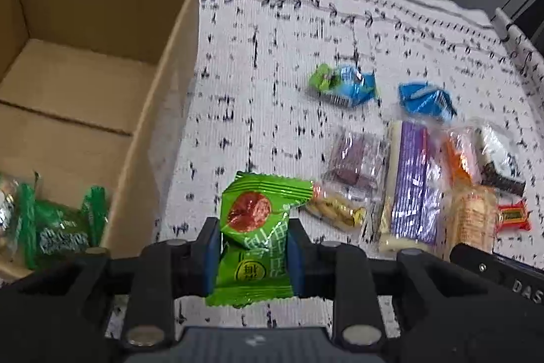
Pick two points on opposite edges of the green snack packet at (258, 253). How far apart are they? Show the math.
Actual size ≈ 5.0 cm
Edge pixels: (251, 303), (270, 175)
Size in the image = √((270 − 251)² + (303 − 175)²) = 129 px
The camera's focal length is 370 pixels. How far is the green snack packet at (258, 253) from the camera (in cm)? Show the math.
Distance from the camera = focal length × actual size / size in the image = 370 × 5.0 / 129 = 14.3 cm
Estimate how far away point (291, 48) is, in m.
0.34
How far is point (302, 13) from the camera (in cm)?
36.1
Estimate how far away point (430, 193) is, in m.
0.27
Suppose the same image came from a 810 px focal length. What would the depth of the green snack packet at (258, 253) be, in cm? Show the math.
Distance from the camera = focal length × actual size / size in the image = 810 × 5.0 / 129 = 31.4 cm
